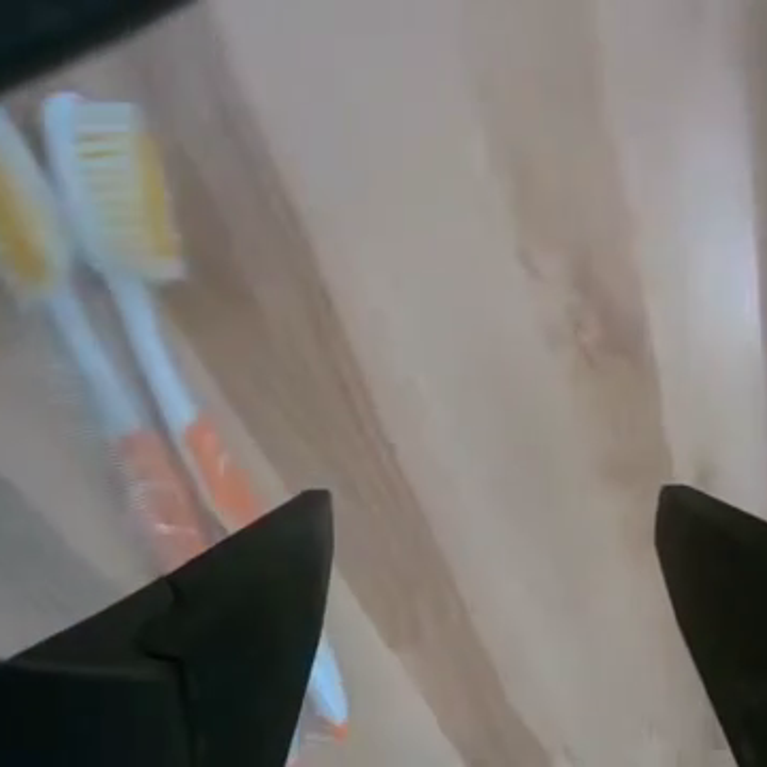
Would the gripper still be short of the toothbrush seen at (99, 139) after advancing 60 mm in the direction it points? no
Should you shift left or right to be lined up with the toothbrush seen at (99, 139)? left
To aim at the toothbrush seen at (99, 139), must I shift up or down in what my camera sees? up
